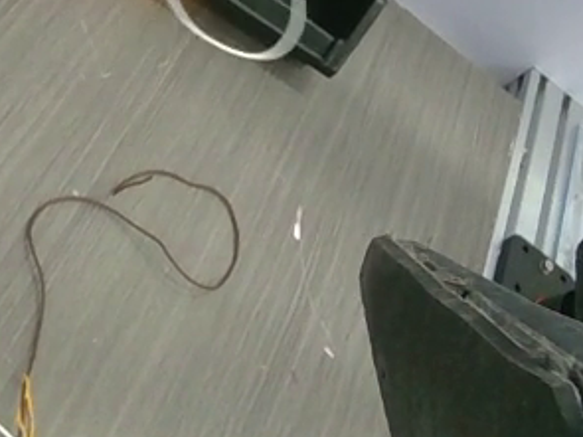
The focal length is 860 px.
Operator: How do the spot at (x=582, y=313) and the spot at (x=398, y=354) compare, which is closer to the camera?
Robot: the spot at (x=398, y=354)
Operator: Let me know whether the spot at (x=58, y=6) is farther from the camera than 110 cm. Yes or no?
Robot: no
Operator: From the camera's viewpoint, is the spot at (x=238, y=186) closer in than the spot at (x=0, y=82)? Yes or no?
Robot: no
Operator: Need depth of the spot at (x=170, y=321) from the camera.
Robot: 51.7 cm
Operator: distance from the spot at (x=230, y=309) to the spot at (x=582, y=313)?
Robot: 22.5 cm
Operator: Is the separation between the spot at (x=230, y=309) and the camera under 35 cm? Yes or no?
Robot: no
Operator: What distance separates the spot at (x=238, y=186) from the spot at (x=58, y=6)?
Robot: 17.6 cm
